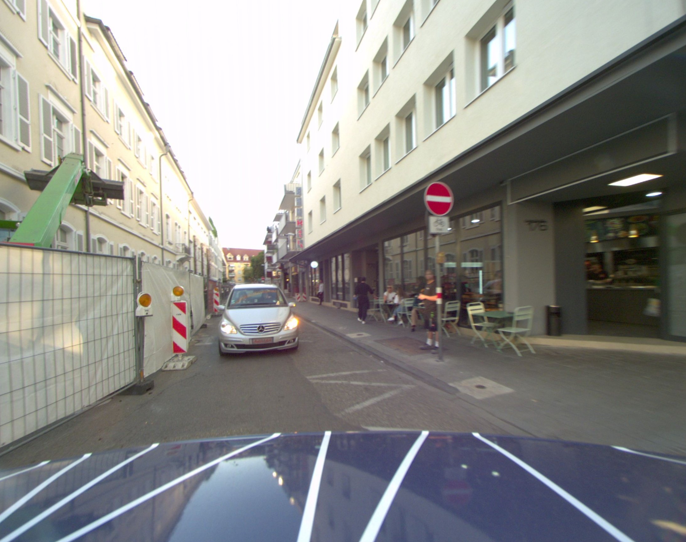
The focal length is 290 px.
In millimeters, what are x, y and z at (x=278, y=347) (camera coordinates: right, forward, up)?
(-1388, 5882, -1609)

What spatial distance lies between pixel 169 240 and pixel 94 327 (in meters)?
24.2

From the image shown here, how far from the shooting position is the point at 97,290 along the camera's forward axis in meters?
3.39

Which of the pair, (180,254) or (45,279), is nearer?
(45,279)

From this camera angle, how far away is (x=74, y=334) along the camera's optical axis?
309cm

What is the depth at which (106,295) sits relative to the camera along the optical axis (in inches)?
140

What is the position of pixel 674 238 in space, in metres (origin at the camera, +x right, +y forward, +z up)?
(5.89, 5.51, 0.57)

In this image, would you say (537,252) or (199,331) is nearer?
(537,252)

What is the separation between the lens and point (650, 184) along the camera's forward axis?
4.86 meters

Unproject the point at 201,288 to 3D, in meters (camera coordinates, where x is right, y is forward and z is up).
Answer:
(-5.09, 9.97, -0.64)

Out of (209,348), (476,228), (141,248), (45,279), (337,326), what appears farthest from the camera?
(476,228)

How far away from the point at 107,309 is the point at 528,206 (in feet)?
23.4

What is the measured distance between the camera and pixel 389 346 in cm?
701

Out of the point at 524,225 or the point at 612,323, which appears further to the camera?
the point at 612,323

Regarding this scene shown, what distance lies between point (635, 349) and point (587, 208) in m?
2.88

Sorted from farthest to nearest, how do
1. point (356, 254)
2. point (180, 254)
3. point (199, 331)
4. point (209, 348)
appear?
point (180, 254)
point (356, 254)
point (199, 331)
point (209, 348)

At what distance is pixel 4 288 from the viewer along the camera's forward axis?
2.37m

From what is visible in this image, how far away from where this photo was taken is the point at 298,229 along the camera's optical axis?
2903cm

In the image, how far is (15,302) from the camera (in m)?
2.46

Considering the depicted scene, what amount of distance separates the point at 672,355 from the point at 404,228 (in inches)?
263

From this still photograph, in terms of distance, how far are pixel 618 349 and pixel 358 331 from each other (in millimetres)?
6039

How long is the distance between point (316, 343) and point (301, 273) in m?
20.1

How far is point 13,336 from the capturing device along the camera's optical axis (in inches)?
96.1
